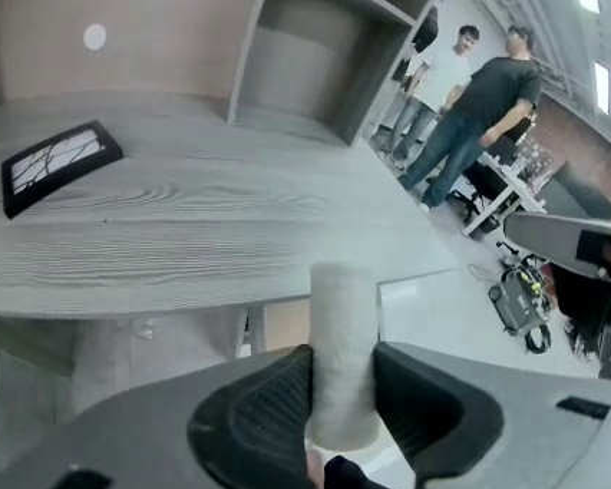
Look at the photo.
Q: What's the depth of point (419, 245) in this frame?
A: It's 289 millimetres away.
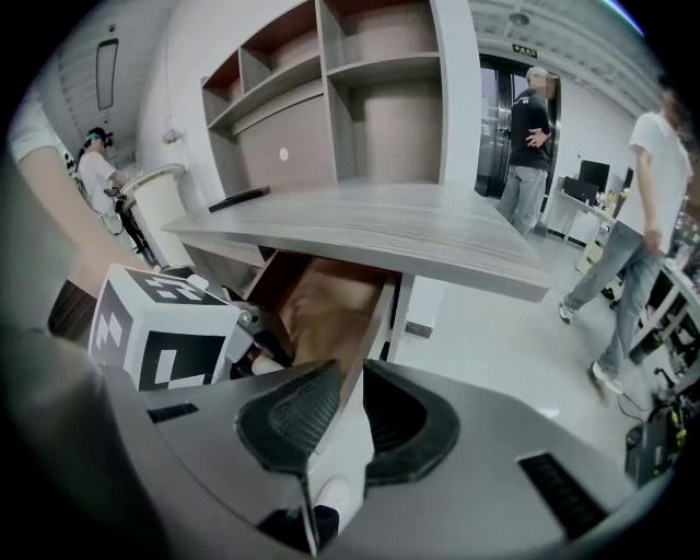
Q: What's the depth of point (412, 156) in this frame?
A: It's 380 millimetres away.
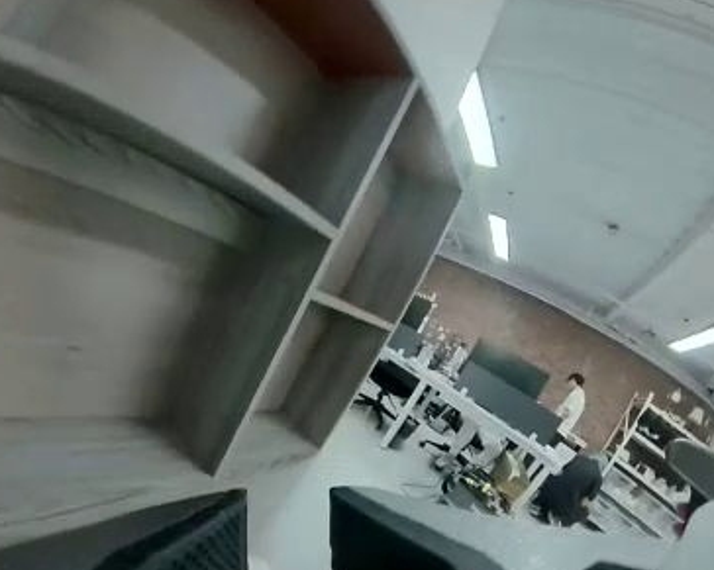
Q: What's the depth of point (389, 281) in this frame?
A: It's 558 millimetres away.
